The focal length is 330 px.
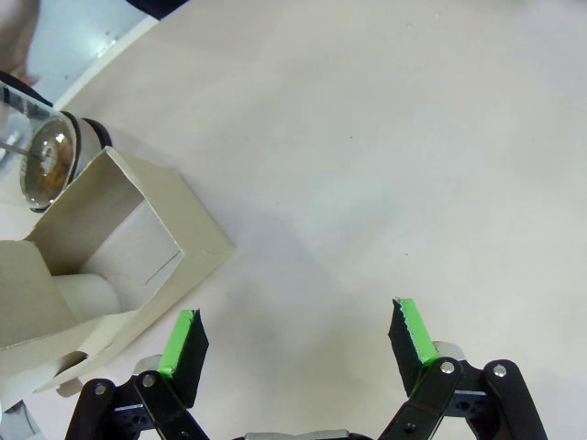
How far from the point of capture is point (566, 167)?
0.216m

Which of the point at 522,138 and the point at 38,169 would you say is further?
the point at 522,138

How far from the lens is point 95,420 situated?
0.235 ft

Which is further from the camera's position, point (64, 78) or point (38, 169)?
point (64, 78)

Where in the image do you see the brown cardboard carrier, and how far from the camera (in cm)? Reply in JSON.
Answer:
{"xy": [120, 247], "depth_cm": 26.4}

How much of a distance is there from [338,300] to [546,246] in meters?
0.178

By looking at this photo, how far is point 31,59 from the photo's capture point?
1454mm

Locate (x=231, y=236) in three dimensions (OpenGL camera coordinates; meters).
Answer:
(-0.047, -0.009, -0.251)

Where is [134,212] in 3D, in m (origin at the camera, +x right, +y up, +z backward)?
(-0.137, 0.011, -0.264)

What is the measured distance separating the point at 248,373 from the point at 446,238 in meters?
0.183

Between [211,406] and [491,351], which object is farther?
[211,406]

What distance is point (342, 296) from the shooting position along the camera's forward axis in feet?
0.774

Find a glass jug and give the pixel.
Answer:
(45,159)

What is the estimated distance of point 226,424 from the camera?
0.786 feet

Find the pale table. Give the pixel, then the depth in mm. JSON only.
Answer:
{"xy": [367, 137], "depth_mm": 242}

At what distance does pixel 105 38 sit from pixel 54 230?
67.43 inches

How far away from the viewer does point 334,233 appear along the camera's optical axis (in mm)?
240

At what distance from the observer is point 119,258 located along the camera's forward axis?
26.3 cm

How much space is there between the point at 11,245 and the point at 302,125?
22.4 cm

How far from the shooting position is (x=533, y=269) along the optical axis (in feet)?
0.707
